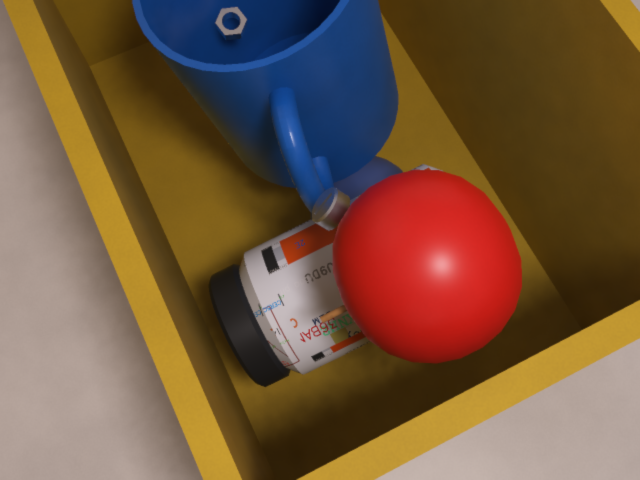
How far is the nut at column 227, row 15 from where the picture was taken? [cm] Round it.
Answer: Roughly 33 cm.
Next: the point at column 388, row 150 or the mug at column 308, row 74, which is closer to the camera?
Answer: The mug at column 308, row 74.
How far from the camera would you say the point at column 47, row 69 is? [cm] Round it.
Answer: Roughly 24 cm.
depth check: the point at column 628, row 3 beyond the point at column 555, row 298? Answer yes or no.
Answer: No.
Now find how far the point at column 628, row 3 is from the mug at column 308, row 74. [cm] Round it.
Answer: Roughly 12 cm.
